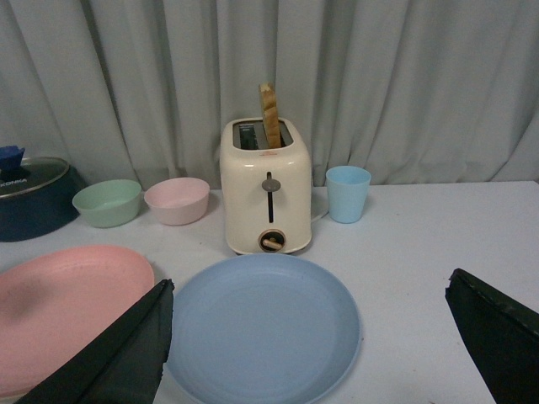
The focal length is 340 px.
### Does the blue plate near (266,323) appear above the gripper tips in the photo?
no

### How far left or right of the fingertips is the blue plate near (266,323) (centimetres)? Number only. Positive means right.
-1.3

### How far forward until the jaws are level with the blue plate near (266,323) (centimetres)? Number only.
20.5

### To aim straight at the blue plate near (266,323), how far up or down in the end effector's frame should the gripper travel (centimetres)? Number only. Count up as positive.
-25.8

